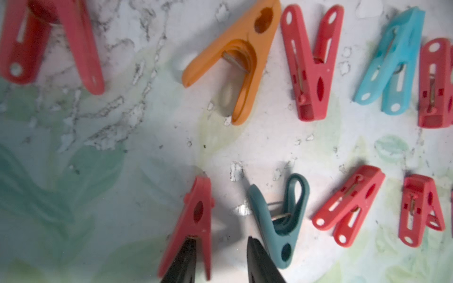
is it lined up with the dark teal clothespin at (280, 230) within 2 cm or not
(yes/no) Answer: no
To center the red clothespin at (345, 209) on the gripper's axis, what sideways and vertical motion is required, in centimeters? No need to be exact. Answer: I'd say 8 cm right and 1 cm up.
